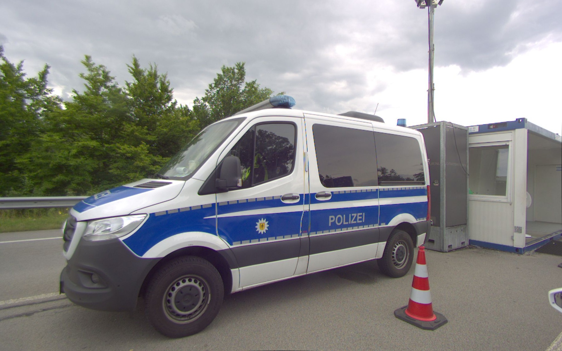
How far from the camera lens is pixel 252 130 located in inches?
181

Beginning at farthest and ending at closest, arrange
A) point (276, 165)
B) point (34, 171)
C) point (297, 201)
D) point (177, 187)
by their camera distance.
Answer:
point (34, 171), point (276, 165), point (297, 201), point (177, 187)

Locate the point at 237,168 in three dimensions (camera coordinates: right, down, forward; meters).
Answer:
(-0.75, -0.14, 4.78)

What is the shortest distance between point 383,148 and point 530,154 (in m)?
9.90

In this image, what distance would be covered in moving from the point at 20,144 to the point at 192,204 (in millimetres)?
15926

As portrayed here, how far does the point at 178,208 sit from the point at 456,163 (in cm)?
634

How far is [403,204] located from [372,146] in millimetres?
1052

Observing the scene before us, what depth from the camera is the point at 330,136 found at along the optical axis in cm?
357

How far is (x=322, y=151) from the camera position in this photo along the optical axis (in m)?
3.52

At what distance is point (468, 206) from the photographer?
22.7 feet

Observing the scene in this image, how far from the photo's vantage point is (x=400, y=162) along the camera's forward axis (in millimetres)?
4469

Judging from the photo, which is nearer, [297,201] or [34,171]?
[297,201]

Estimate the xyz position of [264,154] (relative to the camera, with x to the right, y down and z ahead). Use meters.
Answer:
(-0.29, -0.34, 4.40)

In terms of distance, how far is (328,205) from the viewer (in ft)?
11.9

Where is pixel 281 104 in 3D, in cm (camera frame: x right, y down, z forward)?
(-2, -86, 350)

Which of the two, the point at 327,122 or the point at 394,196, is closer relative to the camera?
the point at 327,122

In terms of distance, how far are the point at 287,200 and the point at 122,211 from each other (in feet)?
5.39

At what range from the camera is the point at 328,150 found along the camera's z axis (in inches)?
140

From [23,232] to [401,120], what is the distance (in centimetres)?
885

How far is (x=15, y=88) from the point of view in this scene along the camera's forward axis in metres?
13.1

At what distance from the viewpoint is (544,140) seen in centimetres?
879

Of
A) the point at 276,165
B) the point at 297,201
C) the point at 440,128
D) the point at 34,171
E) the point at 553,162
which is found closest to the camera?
the point at 297,201

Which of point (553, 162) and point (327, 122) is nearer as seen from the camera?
point (327, 122)
